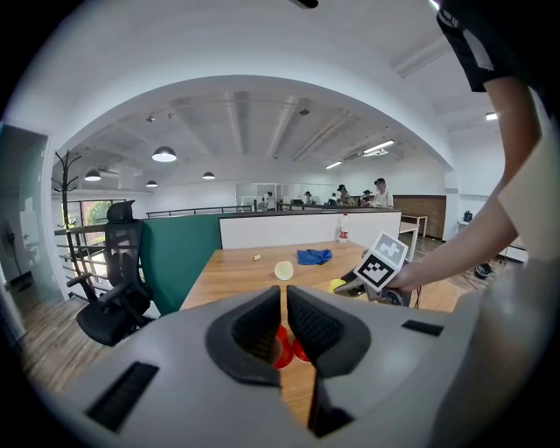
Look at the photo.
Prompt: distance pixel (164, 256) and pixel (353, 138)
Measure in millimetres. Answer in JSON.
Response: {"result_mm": 5316}

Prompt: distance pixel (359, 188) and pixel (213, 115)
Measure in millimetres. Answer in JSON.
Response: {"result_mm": 5774}

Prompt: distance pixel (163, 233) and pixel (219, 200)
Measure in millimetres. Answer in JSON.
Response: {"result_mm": 5028}

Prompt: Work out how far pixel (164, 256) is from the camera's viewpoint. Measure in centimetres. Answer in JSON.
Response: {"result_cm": 76.3}

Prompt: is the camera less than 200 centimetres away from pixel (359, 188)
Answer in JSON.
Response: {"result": false}

